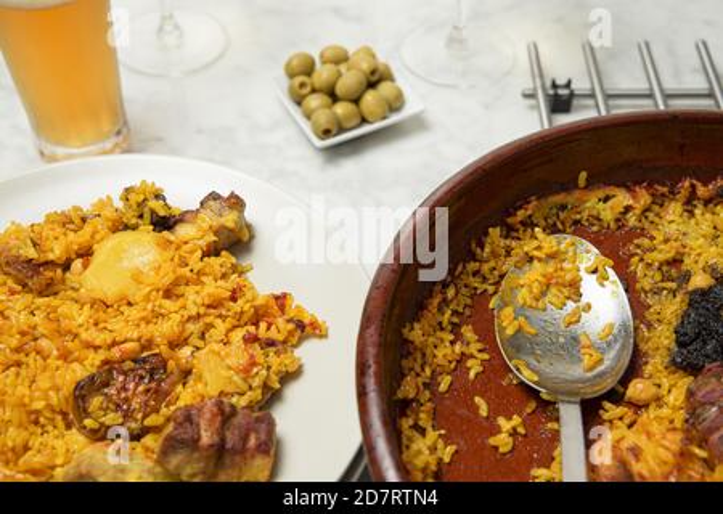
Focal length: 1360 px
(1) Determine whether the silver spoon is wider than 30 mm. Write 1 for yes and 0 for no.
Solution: 1
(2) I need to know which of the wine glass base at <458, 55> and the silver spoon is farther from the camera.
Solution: The wine glass base is further away.
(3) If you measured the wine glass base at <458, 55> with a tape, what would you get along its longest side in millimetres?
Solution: My estimate is 88 mm.
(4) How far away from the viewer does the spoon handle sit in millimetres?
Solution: Depth: 680 mm.
